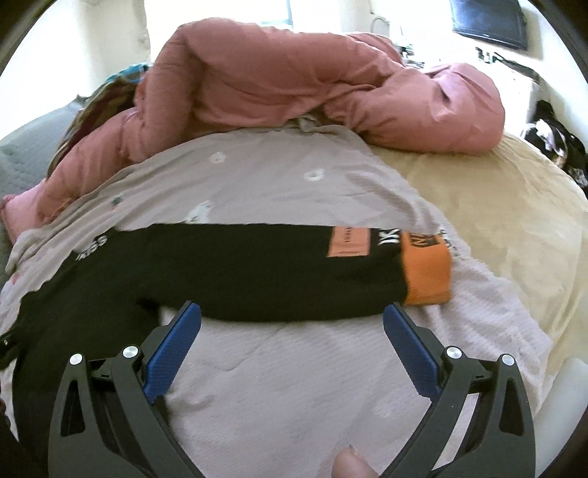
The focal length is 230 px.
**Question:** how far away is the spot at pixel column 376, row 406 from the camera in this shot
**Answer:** Approximately 4.8 inches.

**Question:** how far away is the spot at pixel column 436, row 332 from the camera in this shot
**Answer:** Approximately 5.6 inches.

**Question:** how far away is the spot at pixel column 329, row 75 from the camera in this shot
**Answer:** Approximately 14.6 inches.

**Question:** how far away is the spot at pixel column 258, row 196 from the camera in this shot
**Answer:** Approximately 13.4 inches.

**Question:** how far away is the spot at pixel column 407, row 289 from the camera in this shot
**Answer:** Approximately 6.6 inches.

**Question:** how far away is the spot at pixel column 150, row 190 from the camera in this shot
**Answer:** Approximately 17.0 inches.

